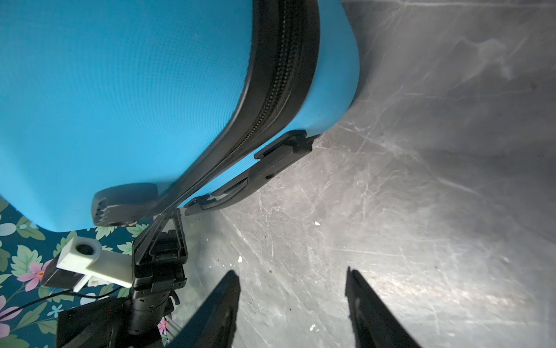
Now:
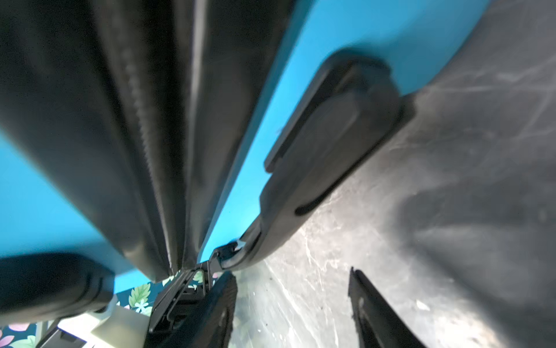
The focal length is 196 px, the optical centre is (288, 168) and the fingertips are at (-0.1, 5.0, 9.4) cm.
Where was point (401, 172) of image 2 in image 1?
[317, 160]
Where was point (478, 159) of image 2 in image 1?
[344, 159]
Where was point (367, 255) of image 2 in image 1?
[296, 202]
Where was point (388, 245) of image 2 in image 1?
[307, 196]
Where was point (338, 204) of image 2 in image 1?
[283, 173]
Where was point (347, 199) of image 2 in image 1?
[289, 171]
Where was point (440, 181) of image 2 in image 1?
[332, 167]
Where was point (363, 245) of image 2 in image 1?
[294, 197]
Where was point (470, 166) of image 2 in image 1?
[341, 161]
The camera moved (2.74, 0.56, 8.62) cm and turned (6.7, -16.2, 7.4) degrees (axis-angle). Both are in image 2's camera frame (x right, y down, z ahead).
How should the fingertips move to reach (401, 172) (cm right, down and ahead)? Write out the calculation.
Same point in image 1: (317, 160)
Lens distortion: small
With the camera's turn undone = (317, 160) rotated by (-6.7, 16.2, -7.4) degrees = (378, 176)
Parallax in x = 378 - 401 = -23 px
Pixels from centre = 378 - 288 = 90 px
Depth = (focal length · move right - pixels from centre · move ahead) / parallax = (196 · 2.74 - 90 · 8.62) / (-23) = (537.04 - 775.8) / (-23) = -238.76 / (-23) = 10.4 cm
Right of the camera = (x - centre x) · depth / focal length = (401 - 288) · 10.4 / 196 = 6.0 cm
Down from the camera = (y - centre y) · depth / focal length = (172 - 168) · 10.4 / 196 = 0.2 cm
Offset = (right, down, depth) - fingertips = (6.0, 0.2, 10.4) - (-0.1, 5.0, 9.4) = (6.1, -4.8, 1.0) cm
Would the fingertips close on that exact spot? no
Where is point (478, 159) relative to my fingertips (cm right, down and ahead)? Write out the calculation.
Same point in image 1: (344, 159)
Lens distortion: small
With the camera's turn undone = (344, 159) rotated by (-6.7, 16.2, -7.4) degrees = (411, 170)
Parallax in x = 411 - 478 = -67 px
Pixels from centre = 411 - 288 = 123 px
Depth = (focal length · move right - pixels from centre · move ahead) / parallax = (196 · 2.74 - 123 · 8.62) / (-67) = (537.04 - 1060.26) / (-67) = -523.22 / (-67) = 7.8 cm
Right of the camera = (x - centre x) · depth / focal length = (478 - 288) · 7.8 / 196 = 7.6 cm
Down from the camera = (y - centre y) · depth / focal length = (159 - 168) · 7.8 / 196 = -0.4 cm
Offset = (right, down, depth) - fingertips = (7.6, -0.4, 7.8) - (-0.1, 5.0, 9.4) = (7.7, -5.4, -1.6) cm
Would the fingertips close on that exact spot? no
